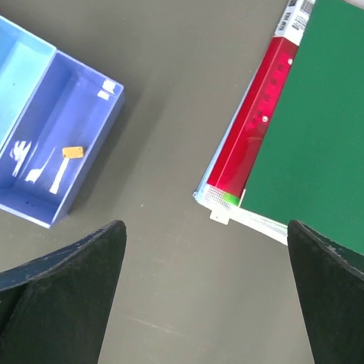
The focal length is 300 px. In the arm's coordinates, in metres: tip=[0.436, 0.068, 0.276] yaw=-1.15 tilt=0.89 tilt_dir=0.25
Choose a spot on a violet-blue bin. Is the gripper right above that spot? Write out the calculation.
Violet-blue bin: pixel (99, 137)
Where the gripper would land: (169, 200)
Gap right in the image ~ -0.080 m
Gap up in the image ~ 0.073 m
Image right, in the arm's axes = (cos(yaw), sin(yaw)) = (cos(-1.15), sin(-1.15)) = (0.408, -0.913)
Image up, in the arm's axes = (-sin(yaw), cos(yaw)) = (0.913, 0.408)
Move = gap right * image right + gap up * image up = -0.080 * (0.408, -0.913) + 0.073 * (0.913, 0.408) = (0.034, 0.103) m
Goal = tip + move = (0.436, 0.068) + (0.034, 0.103) = (0.470, 0.171) m
Distance to move = sqrt(0.034**2 + 0.103**2) = 0.108 m
Lined up (within 0.02 m)? 0.108 >= 0.02, so no
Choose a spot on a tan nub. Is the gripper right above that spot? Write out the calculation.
Tan nub: pixel (72, 151)
Where the gripper would land: (169, 200)
Gap right in the image ~ -0.112 m
Gap up in the image ~ 0.058 m
Image right, in the arm's axes = (cos(yaw), sin(yaw)) = (cos(-1.15), sin(-1.15)) = (0.408, -0.913)
Image up, in the arm's axes = (-sin(yaw), cos(yaw)) = (0.913, 0.408)
Move = gap right * image right + gap up * image up = -0.112 * (0.408, -0.913) + 0.058 * (0.913, 0.408) = (0.007, 0.126) m
Goal = tip + move = (0.436, 0.068) + (0.007, 0.126) = (0.443, 0.194) m
Distance to move = sqrt(0.007**2 + 0.126**2) = 0.126 m
Lined up (within 0.02 m)? 0.126 >= 0.02, so no
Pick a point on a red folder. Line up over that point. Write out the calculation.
Red folder: pixel (256, 126)
Where the gripper would land: (169, 200)
Gap right in the image ~ 0.113 m
Gap up in the image ~ 0.100 m
Image right, in the arm's axes = (cos(yaw), sin(yaw)) = (cos(-1.15), sin(-1.15)) = (0.408, -0.913)
Image up, in the arm's axes = (-sin(yaw), cos(yaw)) = (0.913, 0.408)
Move = gap right * image right + gap up * image up = 0.113 * (0.408, -0.913) + 0.100 * (0.913, 0.408) = (0.137, -0.062) m
Goal = tip + move = (0.436, 0.068) + (0.137, -0.062) = (0.573, 0.006) m
Distance to move = sqrt(0.137**2 + (-0.062)**2) = 0.150 m
Lined up before the move (within 0.02 m)? 0.150 >= 0.02, so no
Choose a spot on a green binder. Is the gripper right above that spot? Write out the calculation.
Green binder: pixel (359, 130)
Where the gripper would land: (169, 200)
Gap right in the image ~ 0.249 m
Gap up in the image ~ 0.096 m
Image right, in the arm's axes = (cos(yaw), sin(yaw)) = (cos(-1.15), sin(-1.15)) = (0.408, -0.913)
Image up, in the arm's axes = (-sin(yaw), cos(yaw)) = (0.913, 0.408)
Move = gap right * image right + gap up * image up = 0.249 * (0.408, -0.913) + 0.096 * (0.913, 0.408) = (0.189, -0.188) m
Goal = tip + move = (0.436, 0.068) + (0.189, -0.188) = (0.625, -0.120) m
Distance to move = sqrt(0.189**2 + (-0.188)**2) = 0.267 m
Lined up (within 0.02 m)? 0.267 >= 0.02, so no
